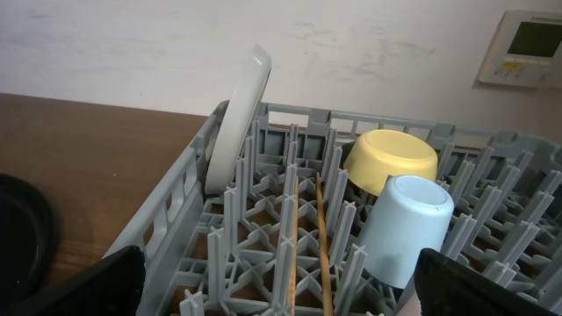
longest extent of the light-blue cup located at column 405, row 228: 10.2 cm
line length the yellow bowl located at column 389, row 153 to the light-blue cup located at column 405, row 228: 12.1 cm
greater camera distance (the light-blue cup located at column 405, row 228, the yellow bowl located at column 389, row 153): the yellow bowl
